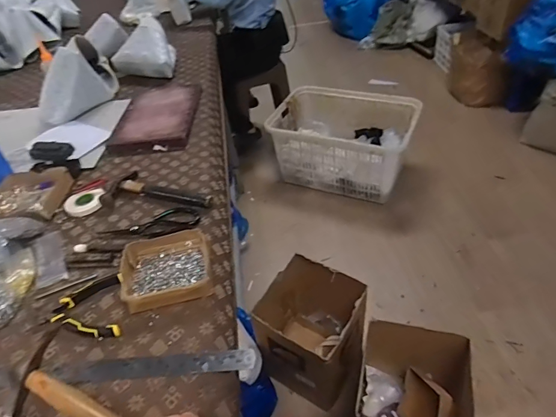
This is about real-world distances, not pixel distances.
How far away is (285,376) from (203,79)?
3.084ft

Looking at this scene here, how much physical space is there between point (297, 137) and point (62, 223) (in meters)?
1.113

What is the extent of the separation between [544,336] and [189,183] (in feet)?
4.060

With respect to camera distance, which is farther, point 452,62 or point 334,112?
point 452,62

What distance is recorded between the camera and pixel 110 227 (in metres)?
0.756

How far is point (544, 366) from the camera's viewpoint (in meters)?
1.195

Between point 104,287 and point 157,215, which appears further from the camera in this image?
point 157,215

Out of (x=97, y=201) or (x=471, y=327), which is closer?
(x=97, y=201)

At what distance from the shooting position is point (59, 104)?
103.9 centimetres

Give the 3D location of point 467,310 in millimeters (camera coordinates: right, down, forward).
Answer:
(677, 363, 1369)

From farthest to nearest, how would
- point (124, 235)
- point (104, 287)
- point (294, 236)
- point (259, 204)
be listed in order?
point (259, 204)
point (294, 236)
point (124, 235)
point (104, 287)

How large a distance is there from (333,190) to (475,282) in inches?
27.51

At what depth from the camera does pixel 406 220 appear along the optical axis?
1.791 metres

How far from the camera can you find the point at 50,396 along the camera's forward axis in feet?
1.356

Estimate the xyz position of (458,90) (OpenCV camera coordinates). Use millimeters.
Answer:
(1065, -698, 2270)

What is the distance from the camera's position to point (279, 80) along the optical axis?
2.017m

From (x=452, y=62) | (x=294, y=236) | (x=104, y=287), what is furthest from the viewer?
(x=452, y=62)

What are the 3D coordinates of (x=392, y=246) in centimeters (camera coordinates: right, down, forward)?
(45.9, 15.2, 153.8)

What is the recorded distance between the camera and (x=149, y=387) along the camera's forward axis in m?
0.516

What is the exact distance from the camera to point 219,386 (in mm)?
510

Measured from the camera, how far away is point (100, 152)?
3.042 ft

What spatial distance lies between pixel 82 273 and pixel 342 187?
127.5 cm

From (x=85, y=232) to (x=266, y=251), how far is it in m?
0.942
